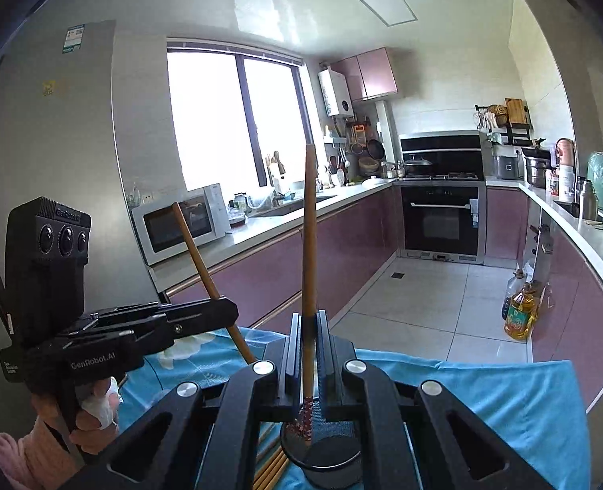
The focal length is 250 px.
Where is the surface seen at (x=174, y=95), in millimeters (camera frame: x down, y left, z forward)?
(-1020, 853, 1260)

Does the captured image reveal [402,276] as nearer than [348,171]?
Yes

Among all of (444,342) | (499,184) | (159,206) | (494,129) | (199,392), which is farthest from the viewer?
(494,129)

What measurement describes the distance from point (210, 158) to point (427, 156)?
2.098 m

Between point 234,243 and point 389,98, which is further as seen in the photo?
point 389,98

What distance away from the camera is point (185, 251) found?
39.94 inches

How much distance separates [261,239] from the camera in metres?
1.076

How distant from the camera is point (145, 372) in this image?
41.0 cm

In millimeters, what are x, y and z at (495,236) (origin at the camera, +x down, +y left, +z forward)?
(-107, -1731, 1687)

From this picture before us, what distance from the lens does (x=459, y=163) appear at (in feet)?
6.642

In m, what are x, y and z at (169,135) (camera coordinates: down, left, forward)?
(-0.669, 0.788, 1.210)

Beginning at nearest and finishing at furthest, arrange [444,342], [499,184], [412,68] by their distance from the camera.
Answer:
1. [444,342]
2. [499,184]
3. [412,68]

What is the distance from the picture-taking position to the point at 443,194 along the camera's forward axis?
6.304ft

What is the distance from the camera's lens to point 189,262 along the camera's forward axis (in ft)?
2.830

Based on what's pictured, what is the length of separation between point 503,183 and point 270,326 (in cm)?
210.5

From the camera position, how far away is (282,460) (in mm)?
221

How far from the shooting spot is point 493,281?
5.186 feet

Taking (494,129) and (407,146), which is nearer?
(494,129)

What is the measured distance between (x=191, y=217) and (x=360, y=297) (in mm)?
1426

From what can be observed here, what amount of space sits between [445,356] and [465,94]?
8.186 feet

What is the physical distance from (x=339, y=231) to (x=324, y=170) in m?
1.059

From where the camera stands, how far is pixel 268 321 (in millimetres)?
1118

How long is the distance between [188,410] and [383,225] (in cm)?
223.5
